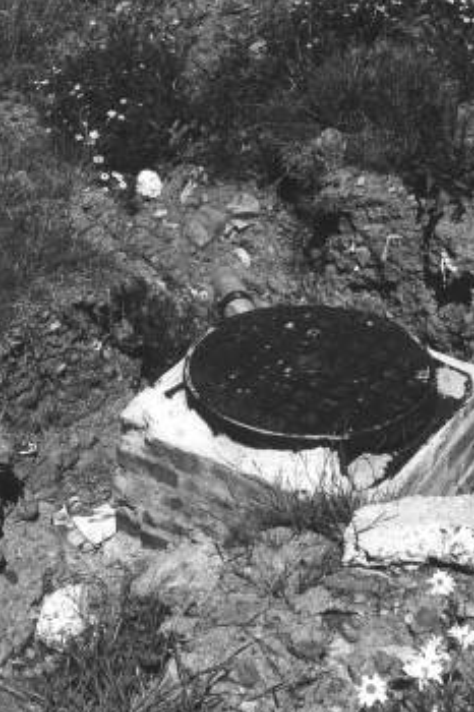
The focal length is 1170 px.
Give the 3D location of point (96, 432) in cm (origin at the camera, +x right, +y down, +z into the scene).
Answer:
(-48, 26, 402)

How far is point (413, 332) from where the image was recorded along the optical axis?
4674 millimetres

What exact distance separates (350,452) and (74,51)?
384 cm

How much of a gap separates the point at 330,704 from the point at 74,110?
12.5 feet

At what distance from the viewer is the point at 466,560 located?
2929 millimetres

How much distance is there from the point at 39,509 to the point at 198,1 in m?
4.15

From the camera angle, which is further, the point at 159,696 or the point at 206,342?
the point at 206,342

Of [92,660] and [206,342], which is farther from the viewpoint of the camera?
[206,342]

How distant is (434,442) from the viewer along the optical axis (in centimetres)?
335

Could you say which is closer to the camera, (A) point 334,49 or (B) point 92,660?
(B) point 92,660

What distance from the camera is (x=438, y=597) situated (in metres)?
2.87

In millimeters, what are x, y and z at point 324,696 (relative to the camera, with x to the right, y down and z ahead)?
(188, 734, 2667)

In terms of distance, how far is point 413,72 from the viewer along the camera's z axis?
5498mm

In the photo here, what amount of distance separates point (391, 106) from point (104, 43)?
1.91 metres

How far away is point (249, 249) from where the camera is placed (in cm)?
510

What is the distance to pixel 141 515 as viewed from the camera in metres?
3.48

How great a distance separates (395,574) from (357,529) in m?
0.15

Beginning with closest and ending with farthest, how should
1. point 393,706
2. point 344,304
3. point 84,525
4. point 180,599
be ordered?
point 393,706 → point 180,599 → point 84,525 → point 344,304

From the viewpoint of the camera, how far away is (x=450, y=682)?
263 cm

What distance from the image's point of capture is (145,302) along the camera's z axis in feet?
14.4

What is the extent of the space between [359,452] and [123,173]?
256 centimetres

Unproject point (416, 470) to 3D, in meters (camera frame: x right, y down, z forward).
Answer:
(0.49, 0.31, 3.29)

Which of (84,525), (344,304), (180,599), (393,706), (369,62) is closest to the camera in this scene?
(393,706)
